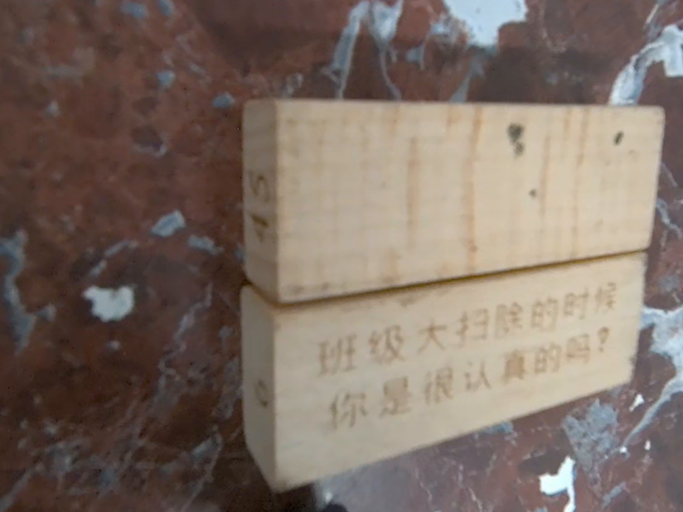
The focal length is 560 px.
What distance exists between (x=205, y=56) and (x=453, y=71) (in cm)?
4.4

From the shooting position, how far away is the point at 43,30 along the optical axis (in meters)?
0.07

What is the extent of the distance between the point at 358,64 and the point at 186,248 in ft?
0.12

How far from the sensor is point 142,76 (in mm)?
73

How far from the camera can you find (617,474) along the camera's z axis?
14.4cm

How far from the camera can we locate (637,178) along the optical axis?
4.01 inches

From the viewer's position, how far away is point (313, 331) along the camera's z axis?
0.253 feet

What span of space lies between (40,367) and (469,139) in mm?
67

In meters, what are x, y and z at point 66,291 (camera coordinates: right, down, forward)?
(-0.037, 0.004, 0.075)

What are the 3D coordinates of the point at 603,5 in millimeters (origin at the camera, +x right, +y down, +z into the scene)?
(51, -46, 110)

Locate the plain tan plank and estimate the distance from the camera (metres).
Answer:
[450, 195], 0.083 metres

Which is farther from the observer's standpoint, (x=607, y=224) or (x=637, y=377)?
(x=637, y=377)

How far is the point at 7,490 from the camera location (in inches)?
3.02

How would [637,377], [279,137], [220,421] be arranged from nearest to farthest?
[279,137]
[220,421]
[637,377]

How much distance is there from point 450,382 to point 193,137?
5.3 cm

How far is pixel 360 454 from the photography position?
8.5 cm

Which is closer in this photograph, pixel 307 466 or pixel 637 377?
pixel 307 466

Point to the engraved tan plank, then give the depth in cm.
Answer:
(442, 381), 9.0 cm

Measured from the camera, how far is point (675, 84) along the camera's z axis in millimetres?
124
